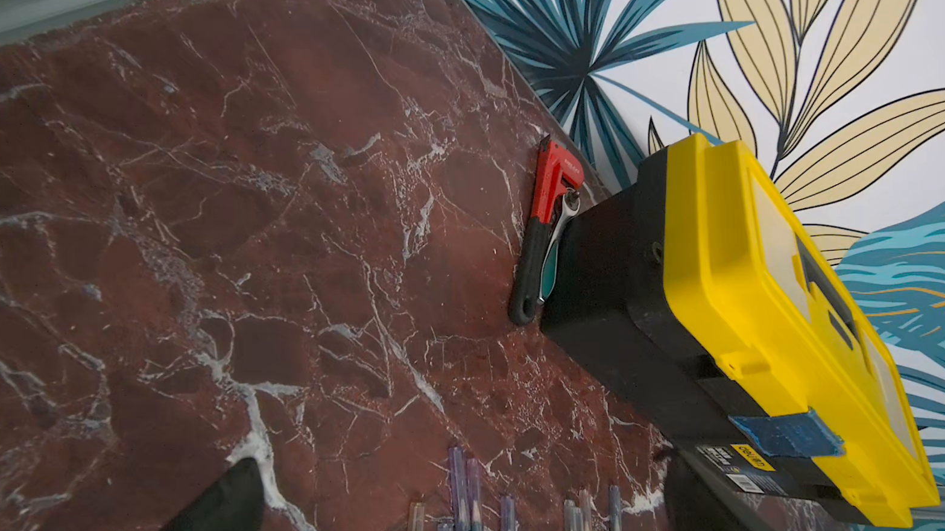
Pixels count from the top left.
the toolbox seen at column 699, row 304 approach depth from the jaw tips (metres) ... 0.15
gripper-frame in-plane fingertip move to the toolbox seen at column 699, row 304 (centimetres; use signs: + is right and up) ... (15, -6)
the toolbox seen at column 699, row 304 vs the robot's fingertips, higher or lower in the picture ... higher
